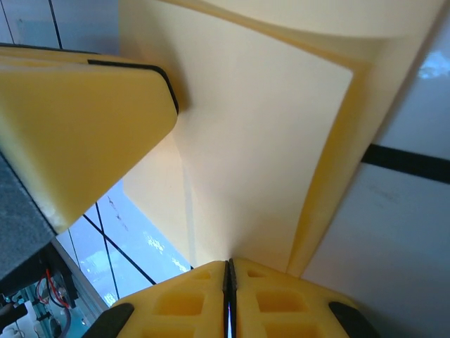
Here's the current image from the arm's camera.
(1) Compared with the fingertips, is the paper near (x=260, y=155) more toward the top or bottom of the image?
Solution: top
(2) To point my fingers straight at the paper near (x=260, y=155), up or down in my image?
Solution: up
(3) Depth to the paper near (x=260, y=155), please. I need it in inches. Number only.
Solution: 2.8
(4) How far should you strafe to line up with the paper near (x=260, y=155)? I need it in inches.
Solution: right: 0.3
